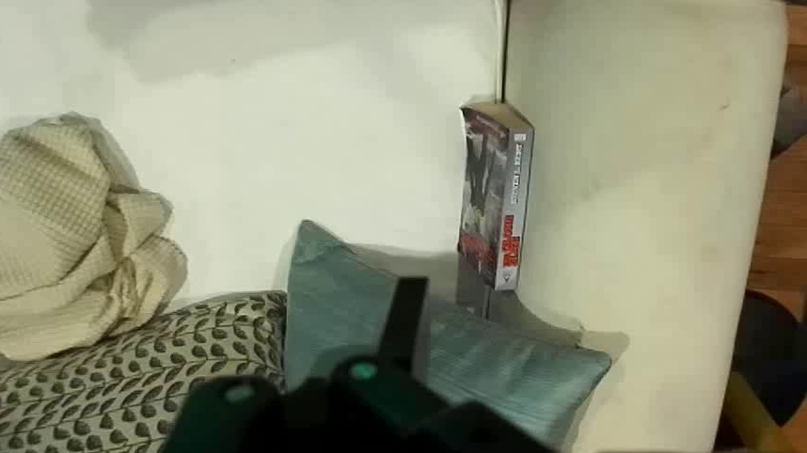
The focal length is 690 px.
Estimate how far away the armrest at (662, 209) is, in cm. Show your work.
Actual size ≈ 20.5 cm
Endpoints: (529, 209), (758, 209)
Apparent size = 758 - 529 = 229 px
Distance = focal length × actual size / apparent size = 690 × 20.5 / 229 = 61.8 cm
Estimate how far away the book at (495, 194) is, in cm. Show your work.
Actual size ≈ 19.1 cm
Endpoints: (493, 288), (498, 103)
Apparent size = √((498 - 493)² + (288 - 103)²) = 185 px
Distance = focal length × actual size / apparent size = 690 × 19.1 / 185 = 71.2 cm
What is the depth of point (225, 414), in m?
0.102
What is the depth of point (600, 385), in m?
0.637
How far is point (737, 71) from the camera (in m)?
0.568
